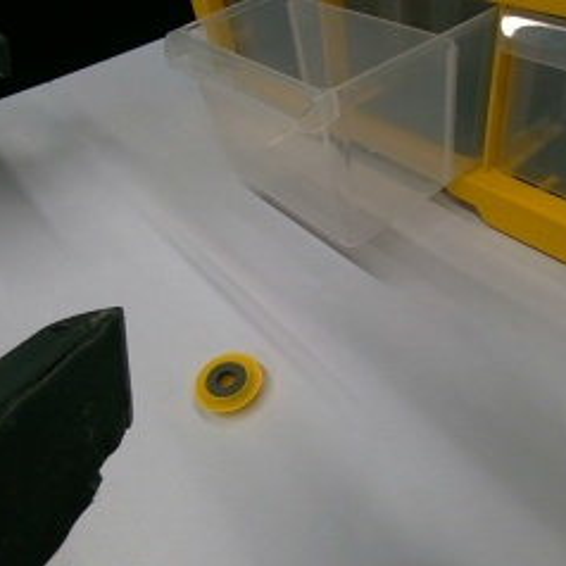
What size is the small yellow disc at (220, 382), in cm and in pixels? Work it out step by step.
Actual size ~ 3.0 cm
Opposite edges: (196, 382), (262, 382)
Size in pixels = 262 - 196 = 66 px
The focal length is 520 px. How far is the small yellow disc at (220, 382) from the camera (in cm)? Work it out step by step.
Distance from the camera = focal length * actual size / size in pixels = 520 * 3.0 / 66 = 23.6 cm
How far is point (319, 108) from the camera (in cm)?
18.8
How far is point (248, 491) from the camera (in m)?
0.19
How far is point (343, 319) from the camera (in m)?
0.24
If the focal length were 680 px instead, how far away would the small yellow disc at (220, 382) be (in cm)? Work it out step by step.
Distance from the camera = focal length * actual size / size in pixels = 680 * 3.0 / 66 = 30.9 cm
